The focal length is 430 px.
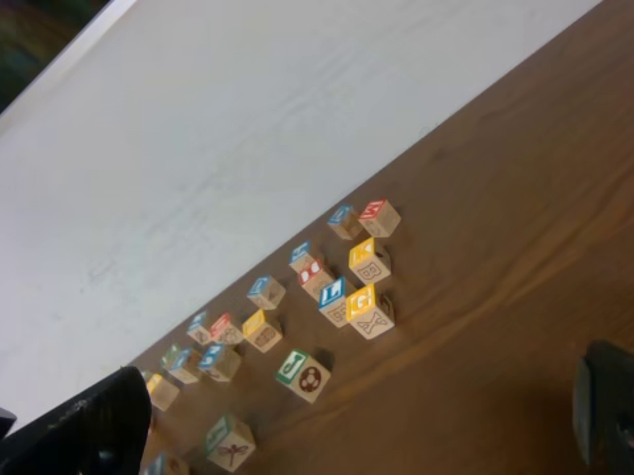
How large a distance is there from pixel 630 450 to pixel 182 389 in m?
0.526

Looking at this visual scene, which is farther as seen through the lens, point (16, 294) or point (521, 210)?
point (16, 294)

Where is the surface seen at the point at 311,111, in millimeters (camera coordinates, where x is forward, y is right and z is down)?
(562, -6, -165)

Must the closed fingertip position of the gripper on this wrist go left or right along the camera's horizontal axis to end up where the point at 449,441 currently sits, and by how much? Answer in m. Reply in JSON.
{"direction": "right", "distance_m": 0.073}

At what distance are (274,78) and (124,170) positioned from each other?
238 mm

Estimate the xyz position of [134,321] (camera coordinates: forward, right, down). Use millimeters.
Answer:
(719, -295, 136)

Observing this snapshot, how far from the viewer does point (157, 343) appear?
719mm

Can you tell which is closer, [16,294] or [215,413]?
[215,413]

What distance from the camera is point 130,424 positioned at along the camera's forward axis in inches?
3.63

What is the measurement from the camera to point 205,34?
51.7cm

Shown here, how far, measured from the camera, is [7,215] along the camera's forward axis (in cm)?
62.3

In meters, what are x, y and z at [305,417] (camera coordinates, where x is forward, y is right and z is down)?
(0.353, -0.008, 0.148)

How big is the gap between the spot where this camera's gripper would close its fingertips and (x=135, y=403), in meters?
0.046

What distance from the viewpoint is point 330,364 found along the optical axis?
14.90 inches

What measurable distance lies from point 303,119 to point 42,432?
531 mm

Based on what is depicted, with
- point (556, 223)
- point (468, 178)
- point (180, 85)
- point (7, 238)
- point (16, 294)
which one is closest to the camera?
point (556, 223)

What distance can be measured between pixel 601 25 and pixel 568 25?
0.050 metres

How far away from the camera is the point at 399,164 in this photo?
22.58 inches

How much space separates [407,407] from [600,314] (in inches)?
5.38

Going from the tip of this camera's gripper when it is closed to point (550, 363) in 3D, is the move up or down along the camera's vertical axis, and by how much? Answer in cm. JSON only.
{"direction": "down", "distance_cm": 4.0}

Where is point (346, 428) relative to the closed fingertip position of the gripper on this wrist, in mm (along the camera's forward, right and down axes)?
(220, 15, 106)

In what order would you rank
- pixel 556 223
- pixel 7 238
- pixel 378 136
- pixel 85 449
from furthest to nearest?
pixel 7 238 → pixel 378 136 → pixel 556 223 → pixel 85 449

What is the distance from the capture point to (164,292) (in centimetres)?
69.3

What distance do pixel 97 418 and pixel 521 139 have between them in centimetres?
44.4

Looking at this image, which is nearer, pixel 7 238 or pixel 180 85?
pixel 180 85

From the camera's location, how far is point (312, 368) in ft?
1.204

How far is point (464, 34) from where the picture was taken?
1.703ft
